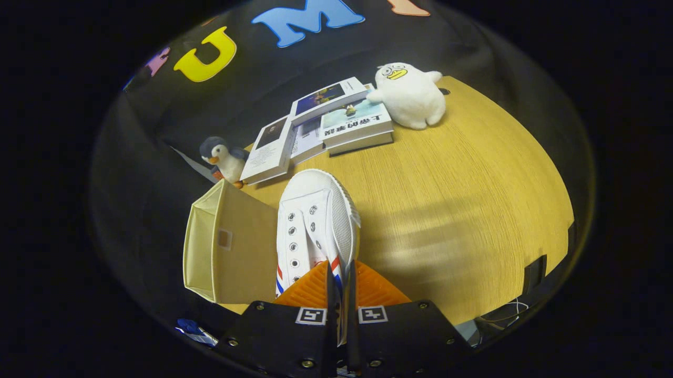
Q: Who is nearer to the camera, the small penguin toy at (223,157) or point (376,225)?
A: point (376,225)
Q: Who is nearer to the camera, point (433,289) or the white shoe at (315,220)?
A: white shoe at (315,220)
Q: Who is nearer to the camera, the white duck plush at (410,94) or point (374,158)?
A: white duck plush at (410,94)
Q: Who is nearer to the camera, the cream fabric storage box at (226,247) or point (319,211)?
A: point (319,211)
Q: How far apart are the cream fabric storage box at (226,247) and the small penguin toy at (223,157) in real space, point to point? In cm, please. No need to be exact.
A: 38
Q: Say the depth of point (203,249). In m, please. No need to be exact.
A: 0.32
